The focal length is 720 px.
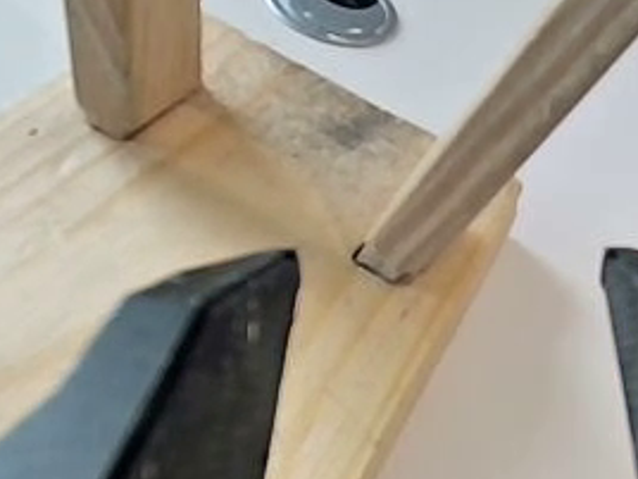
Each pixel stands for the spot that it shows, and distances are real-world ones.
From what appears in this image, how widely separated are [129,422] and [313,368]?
112 mm

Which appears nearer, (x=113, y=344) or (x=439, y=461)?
(x=113, y=344)

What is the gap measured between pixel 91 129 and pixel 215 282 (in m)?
0.143

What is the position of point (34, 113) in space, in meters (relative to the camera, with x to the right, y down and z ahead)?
(-0.076, -0.034, 0.213)

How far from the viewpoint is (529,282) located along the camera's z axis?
240 millimetres

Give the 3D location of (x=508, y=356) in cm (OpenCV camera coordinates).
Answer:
(5.8, 3.6, 21.7)

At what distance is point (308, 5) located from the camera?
321mm

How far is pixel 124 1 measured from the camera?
19.0 centimetres

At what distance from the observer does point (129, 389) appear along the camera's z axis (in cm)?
6.7

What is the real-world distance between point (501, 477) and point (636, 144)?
18.7cm

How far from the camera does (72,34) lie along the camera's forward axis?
0.200 meters

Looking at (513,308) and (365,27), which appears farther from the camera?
(365,27)

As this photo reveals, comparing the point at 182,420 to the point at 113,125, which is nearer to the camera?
the point at 182,420

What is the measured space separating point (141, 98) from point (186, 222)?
1.50 inches

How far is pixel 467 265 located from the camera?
205 millimetres

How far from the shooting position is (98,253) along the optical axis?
186 millimetres

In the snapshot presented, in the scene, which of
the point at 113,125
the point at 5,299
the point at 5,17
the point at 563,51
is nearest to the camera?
the point at 563,51

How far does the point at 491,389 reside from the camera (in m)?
0.208

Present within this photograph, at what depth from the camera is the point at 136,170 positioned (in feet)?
0.676

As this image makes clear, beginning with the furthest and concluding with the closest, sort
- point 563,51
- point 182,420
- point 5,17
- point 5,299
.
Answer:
point 5,17
point 5,299
point 563,51
point 182,420

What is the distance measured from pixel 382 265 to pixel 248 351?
11.1cm

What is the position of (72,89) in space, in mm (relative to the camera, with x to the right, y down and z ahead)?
(-69, -43, 222)
